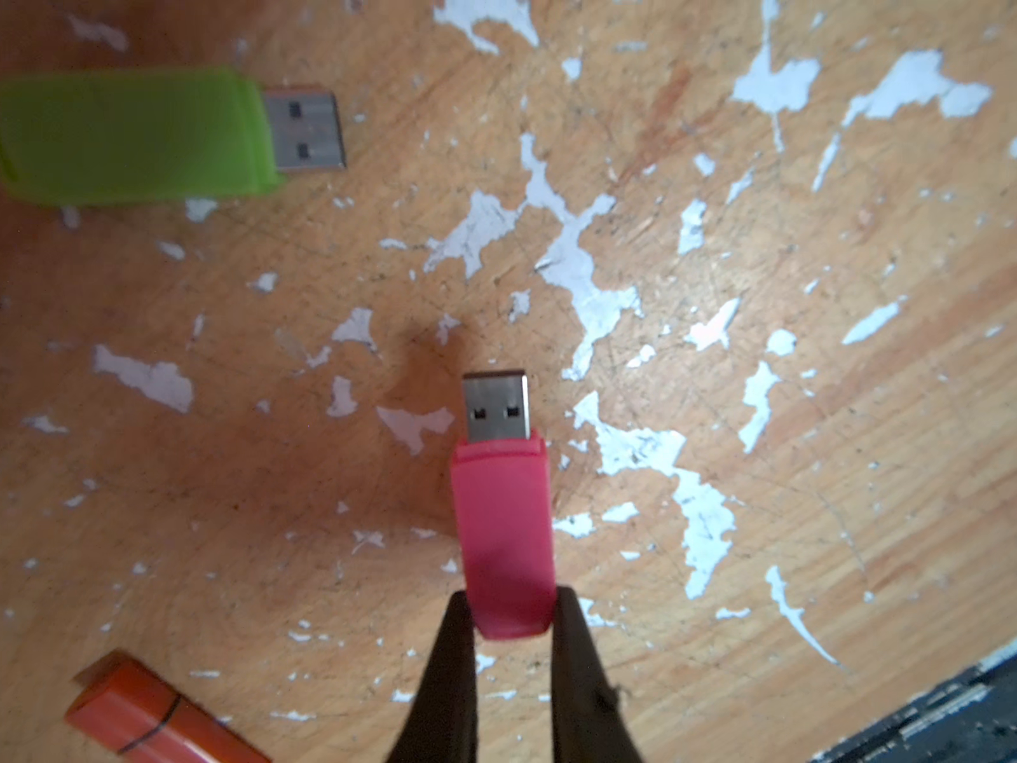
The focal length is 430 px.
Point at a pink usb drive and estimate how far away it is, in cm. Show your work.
Location: (499, 462)
Edge pixels: (454, 508), (550, 502)
Size in pixels = sqrt((550 - 454)**2 + (508 - 502)**2) = 96 px
Actual size ~ 1.8 cm
Distance = focal length * actual size / size in pixels = 430 * 1.8 / 96 = 8.1 cm
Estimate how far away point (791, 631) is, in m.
0.133
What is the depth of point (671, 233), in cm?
9.1
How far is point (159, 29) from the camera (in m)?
0.072
